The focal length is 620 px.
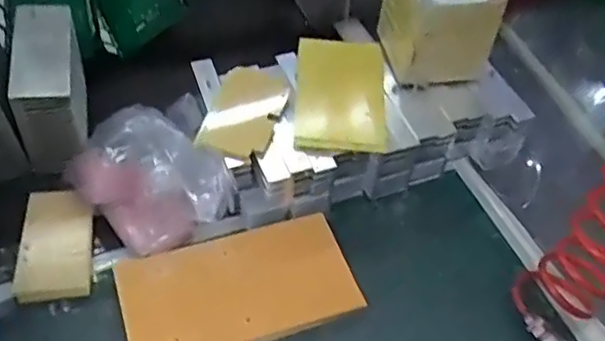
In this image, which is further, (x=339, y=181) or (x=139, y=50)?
(x=139, y=50)

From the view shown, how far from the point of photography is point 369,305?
0.627 m

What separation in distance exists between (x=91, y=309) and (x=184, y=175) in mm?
158

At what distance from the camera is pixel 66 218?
65.8 centimetres

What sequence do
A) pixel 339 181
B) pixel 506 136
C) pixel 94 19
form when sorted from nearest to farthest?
pixel 339 181
pixel 506 136
pixel 94 19

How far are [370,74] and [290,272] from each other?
253 millimetres

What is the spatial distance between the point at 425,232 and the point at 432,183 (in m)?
0.072

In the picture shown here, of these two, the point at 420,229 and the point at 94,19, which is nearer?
the point at 420,229

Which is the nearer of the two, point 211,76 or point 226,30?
point 211,76

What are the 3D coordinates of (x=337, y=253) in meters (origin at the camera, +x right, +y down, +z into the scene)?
(0.037, 0.087, 0.654)

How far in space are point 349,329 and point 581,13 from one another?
70.9 centimetres

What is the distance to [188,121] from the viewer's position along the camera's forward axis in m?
0.714

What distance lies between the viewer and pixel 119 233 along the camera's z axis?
663mm

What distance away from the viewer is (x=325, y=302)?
62.0 centimetres

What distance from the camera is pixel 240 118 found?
67.2 cm

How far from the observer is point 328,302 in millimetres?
621

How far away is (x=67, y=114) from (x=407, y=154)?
369mm

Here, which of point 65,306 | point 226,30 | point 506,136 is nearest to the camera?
point 65,306

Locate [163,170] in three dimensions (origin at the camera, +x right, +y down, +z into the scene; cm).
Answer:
(-13.9, 0.0, 62.5)

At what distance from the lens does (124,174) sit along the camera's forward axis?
644 millimetres

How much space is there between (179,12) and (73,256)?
1.323 ft

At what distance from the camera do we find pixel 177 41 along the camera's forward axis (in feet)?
2.893

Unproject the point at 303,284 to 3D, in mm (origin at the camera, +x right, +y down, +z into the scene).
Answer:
(1, 114, 628)
